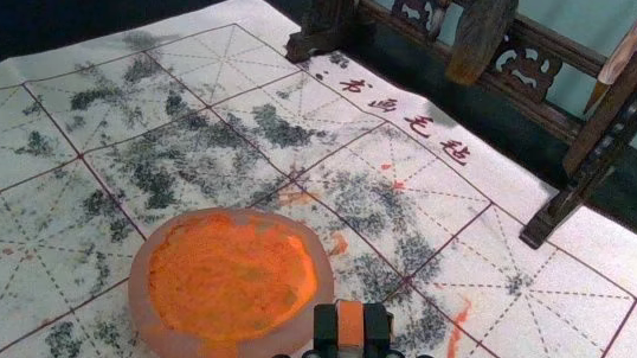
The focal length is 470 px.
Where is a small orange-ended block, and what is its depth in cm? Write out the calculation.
Position in the image: (352, 327)
Endpoints: (349, 301), (351, 348)
Span in the image = sqrt((351 - 349)^2 + (348 - 301)^2) = 47 px
Physical span ≈ 1.5 cm
Depth = focal length * physical span / span in the image = 470 * 1.5 / 47 = 15.0 cm
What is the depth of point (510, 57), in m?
0.32
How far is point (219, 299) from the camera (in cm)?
22.2
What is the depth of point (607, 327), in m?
0.26
